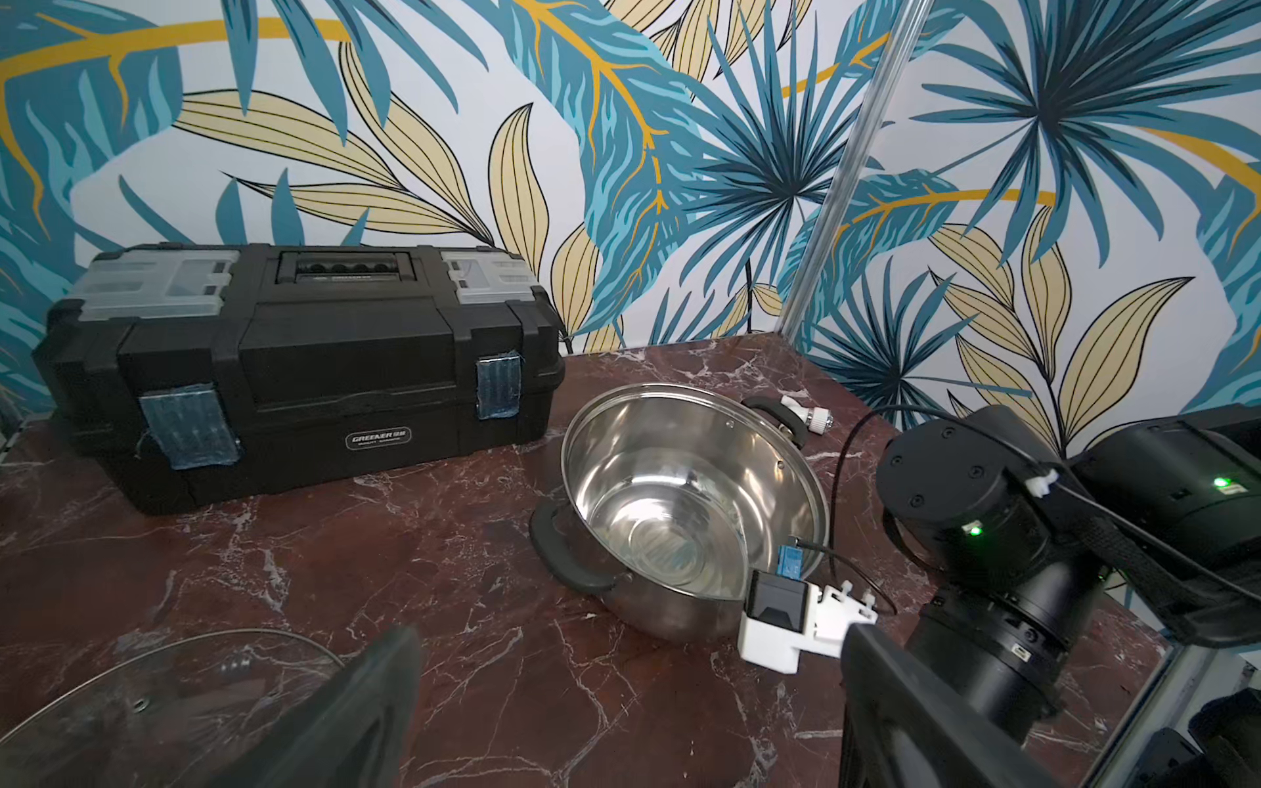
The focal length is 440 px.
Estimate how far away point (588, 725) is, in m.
0.35
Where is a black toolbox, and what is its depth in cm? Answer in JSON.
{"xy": [243, 370], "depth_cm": 36.4}
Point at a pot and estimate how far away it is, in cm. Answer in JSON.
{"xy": [693, 488], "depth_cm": 55.6}
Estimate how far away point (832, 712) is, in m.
0.39
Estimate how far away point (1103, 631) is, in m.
0.52
